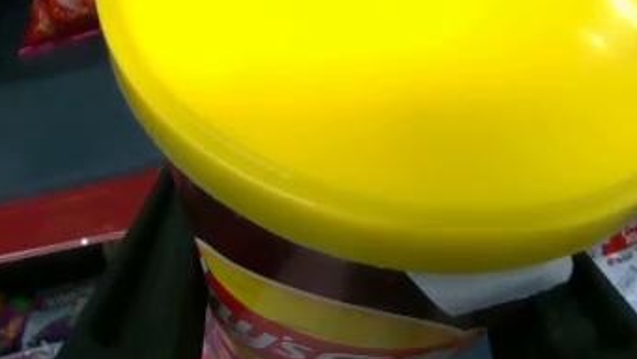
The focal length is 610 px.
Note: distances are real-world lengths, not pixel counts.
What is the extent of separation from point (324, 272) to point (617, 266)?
778 mm

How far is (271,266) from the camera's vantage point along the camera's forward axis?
7.3cm

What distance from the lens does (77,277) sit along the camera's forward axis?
86.0 centimetres

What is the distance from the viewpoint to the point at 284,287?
0.075m

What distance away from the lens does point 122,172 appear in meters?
0.391

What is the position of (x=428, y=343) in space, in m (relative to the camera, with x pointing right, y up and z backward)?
(0.016, -0.023, -0.085)

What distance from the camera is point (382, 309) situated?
0.074 metres

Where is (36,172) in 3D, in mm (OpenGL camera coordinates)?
(-191, 4, -403)

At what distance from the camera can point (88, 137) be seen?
425mm

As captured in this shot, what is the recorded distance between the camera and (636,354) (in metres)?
0.079

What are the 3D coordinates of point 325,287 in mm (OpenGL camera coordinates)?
(1, -13, -71)

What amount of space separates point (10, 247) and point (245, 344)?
0.351 meters

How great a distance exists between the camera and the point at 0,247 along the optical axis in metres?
0.391

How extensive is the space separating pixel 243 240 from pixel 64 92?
1.482ft

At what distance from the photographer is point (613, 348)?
0.080m
